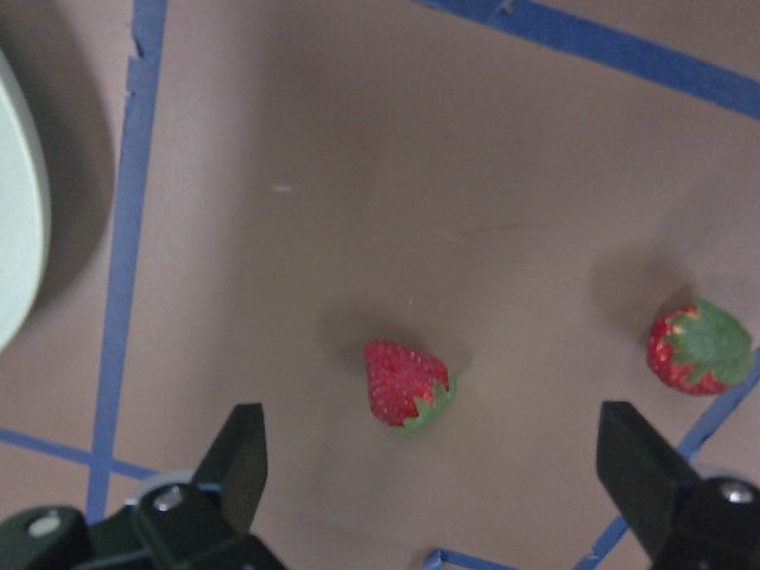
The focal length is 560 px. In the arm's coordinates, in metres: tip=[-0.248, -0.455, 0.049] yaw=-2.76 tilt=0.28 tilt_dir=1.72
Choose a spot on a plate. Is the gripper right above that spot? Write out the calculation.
Plate: pixel (25, 195)
Where the gripper would land: (431, 318)
Error right in the image ~ -0.129 m
Error up in the image ~ 0.054 m
Image right, in the arm's axes = (cos(yaw), sin(yaw)) = (cos(-2.76), sin(-2.76)) = (-0.928, -0.372)
Image up, in the arm's axes = (-sin(yaw), cos(yaw)) = (0.372, -0.928)
Move = error right * image right + error up * image up = -0.129 * (-0.928, -0.372) + 0.054 * (0.372, -0.928) = (0.140, -0.002) m
New position = tip + move = (-0.248, -0.455) + (0.140, -0.002) = (-0.108, -0.457) m
Distance to move = sqrt(0.140**2 + (-0.002)**2) = 0.140 m
Lined up (within 0.02 m)? 0.140 >= 0.02, so no
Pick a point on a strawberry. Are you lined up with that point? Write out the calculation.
Strawberry: pixel (701, 347)
Where the gripper would land: (431, 318)
Error right in the image ~ 0.087 m
Error up in the image ~ 0.005 m, after correcting for the viewing angle (in raw pixels, the point is below the landing spot)
Image right, in the arm's axes = (cos(yaw), sin(yaw)) = (cos(-2.76), sin(-2.76)) = (-0.928, -0.372)
Image up, in the arm's axes = (-sin(yaw), cos(yaw)) = (0.372, -0.928)
Move = error right * image right + error up * image up = 0.087 * (-0.928, -0.372) + 0.005 * (0.372, -0.928) = (-0.079, -0.037) m
New position = tip + move = (-0.248, -0.455) + (-0.079, -0.037) = (-0.327, -0.492) m
Distance to move = sqrt((-0.079)**2 + (-0.037)**2) = 0.087 m
Lined up (within 0.02 m)? 0.087 >= 0.02, so no
